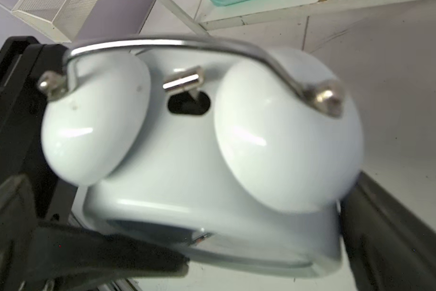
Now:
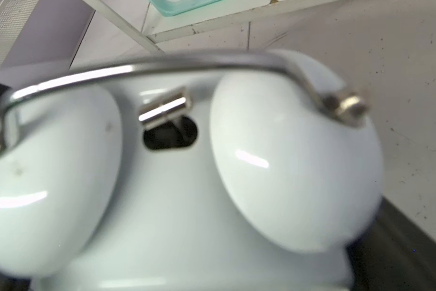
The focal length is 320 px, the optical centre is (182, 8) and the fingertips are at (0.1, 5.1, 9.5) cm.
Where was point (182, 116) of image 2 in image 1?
[200, 91]
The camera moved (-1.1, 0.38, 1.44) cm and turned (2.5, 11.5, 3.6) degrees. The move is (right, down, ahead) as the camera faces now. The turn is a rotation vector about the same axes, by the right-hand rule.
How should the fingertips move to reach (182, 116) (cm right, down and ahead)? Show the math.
Same point in image 1: (200, 91)
Lens distortion: small
Corrected for the turn = (200, 91) rotated by (-2.5, -11.5, -3.6) degrees = (141, 108)
Shift in x = 141 - 182 = -41 px
Pixels from centre = 141 - 182 = -41 px
Depth = (focal length × move right - pixels from centre × move ahead) / shift = (320 × (-1.1) - (-41) × 1.44) / (-41) = (-352 - (-59.04)) / (-41) = -292.96 / (-41) = 7.1 cm
Right of the camera = (x - centre x) × depth / focal length = (182 - 182) × 7.1 / 320 = 0.0 cm
Down from the camera = (y - centre y) × depth / focal length = (116 - 8) × 7.1 / 320 = 2.4 cm
From the fingertips = (right, down, depth) - fingertips = (0.0, 2.4, 7.1) - (0.1, 5.1, 9.5) = (-0.1, -2.7, -2.4) cm
Is that point where the fingertips would close? no
